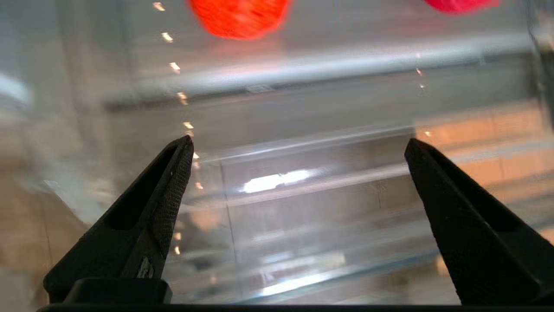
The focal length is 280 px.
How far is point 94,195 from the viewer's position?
0.25 m

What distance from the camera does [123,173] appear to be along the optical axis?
0.837ft

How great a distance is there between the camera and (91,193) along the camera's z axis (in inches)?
9.90

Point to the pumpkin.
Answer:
[239, 17]

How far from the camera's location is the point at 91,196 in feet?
0.83
